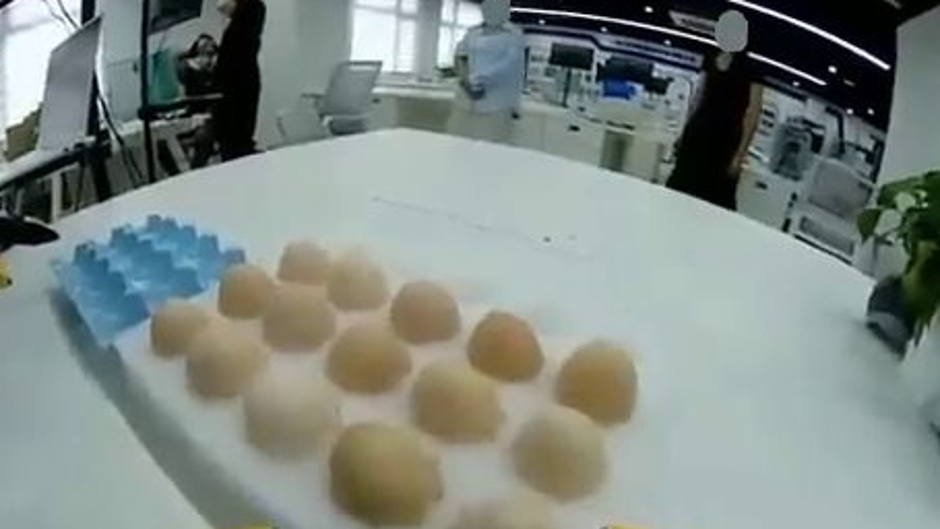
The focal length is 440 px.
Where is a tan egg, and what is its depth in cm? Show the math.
Location: (383, 470)
Opposite edges: (331, 474), (439, 474)
Span in pixels = 439 − 331 = 108 px
True span ≈ 4.0 cm
Distance from the camera = focal length × true span / span in pixels = 440 × 4.0 / 108 = 16.3 cm
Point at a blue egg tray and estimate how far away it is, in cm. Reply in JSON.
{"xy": [122, 279], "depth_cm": 27.9}
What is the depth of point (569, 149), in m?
2.447
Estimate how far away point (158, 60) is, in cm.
133.0
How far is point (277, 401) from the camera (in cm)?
17.7
